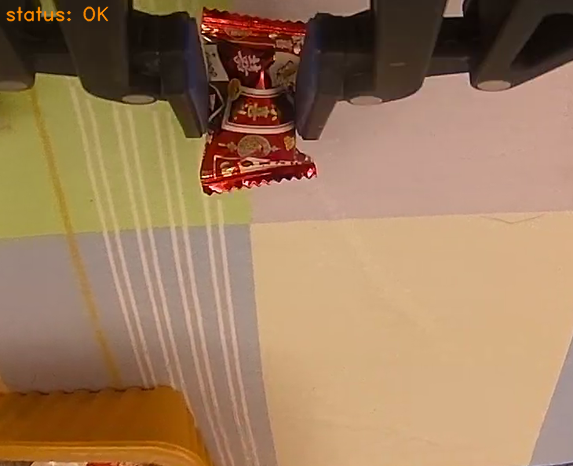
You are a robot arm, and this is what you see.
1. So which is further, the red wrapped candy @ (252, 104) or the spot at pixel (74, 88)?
The spot at pixel (74, 88).
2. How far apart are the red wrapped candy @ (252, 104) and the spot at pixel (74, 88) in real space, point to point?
~8.3 centimeters.
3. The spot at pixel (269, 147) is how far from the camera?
~16.3 centimeters.
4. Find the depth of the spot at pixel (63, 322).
~26.3 centimeters.
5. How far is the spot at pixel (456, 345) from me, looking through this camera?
~25.6 centimeters.
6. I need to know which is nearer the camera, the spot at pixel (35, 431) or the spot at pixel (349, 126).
The spot at pixel (349, 126).
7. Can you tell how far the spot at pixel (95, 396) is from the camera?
~28.0 centimeters.
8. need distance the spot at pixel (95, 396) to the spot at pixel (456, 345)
~17.9 centimeters.
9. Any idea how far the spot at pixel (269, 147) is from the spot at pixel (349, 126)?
~5.0 centimeters.
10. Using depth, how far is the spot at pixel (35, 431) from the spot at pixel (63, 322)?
~5.5 centimeters.
